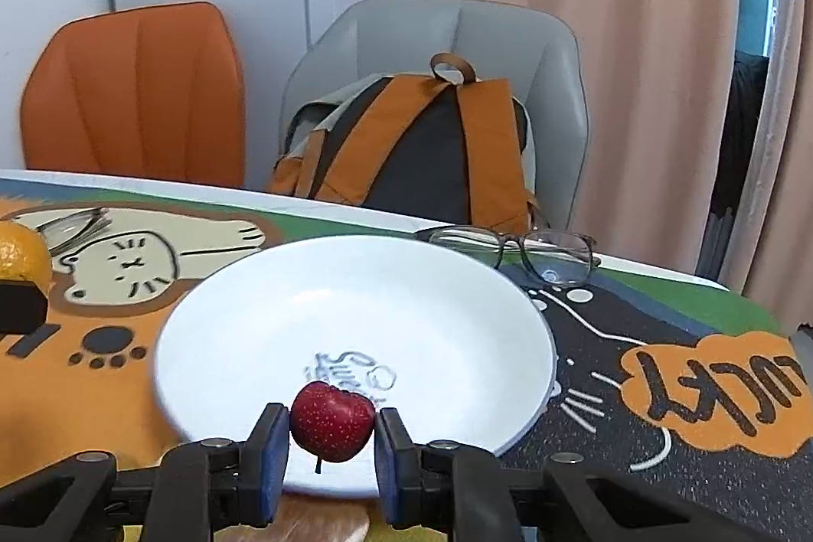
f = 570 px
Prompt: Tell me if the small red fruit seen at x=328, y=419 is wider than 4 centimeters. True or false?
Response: False

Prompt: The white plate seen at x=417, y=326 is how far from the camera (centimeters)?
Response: 34

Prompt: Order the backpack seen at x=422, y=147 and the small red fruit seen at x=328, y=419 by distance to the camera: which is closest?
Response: small red fruit

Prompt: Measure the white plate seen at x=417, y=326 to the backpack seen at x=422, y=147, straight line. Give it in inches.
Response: 17

